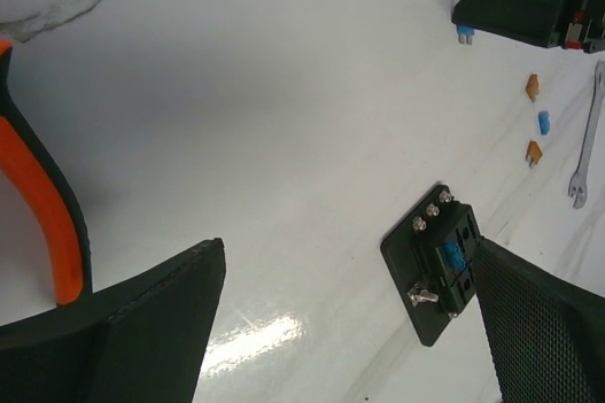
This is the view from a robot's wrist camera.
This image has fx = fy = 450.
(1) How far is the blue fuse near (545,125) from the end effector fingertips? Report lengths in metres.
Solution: 0.320 m, roughly.
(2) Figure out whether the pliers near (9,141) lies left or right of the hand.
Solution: Confirmed: left.
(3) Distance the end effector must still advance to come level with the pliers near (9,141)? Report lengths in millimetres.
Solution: Approximately 11 mm.
